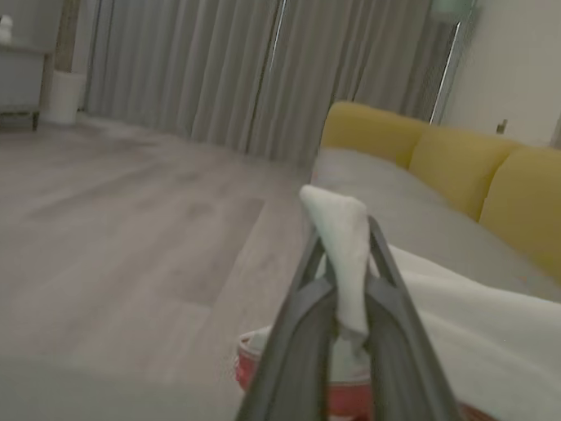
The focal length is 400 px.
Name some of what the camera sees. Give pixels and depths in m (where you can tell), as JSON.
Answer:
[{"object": "garment", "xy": [515, 350]}, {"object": "wooden floor", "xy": [26, 227], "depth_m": 1.371}]

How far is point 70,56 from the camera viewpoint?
2.905m

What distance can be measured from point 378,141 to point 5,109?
212.8 centimetres

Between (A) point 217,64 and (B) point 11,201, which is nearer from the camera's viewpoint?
(B) point 11,201

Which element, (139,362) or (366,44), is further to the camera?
(366,44)

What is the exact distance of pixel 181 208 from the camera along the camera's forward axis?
73.54 inches

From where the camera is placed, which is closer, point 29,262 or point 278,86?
point 29,262

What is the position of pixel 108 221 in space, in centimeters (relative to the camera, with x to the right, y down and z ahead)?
(-61.7, 4.0, 155.5)

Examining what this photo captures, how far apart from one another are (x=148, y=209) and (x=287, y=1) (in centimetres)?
235.8

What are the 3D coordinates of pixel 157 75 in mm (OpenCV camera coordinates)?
(-1025, -1138, 3502)

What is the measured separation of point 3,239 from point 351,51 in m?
2.860

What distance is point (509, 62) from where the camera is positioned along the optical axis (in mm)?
2108

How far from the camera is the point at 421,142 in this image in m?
2.449

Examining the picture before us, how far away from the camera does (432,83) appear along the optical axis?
3.319 m

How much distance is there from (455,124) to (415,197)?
1.663 meters

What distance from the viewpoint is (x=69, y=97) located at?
112.44 inches

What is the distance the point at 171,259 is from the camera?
4.516ft

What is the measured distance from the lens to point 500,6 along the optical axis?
93.45 inches
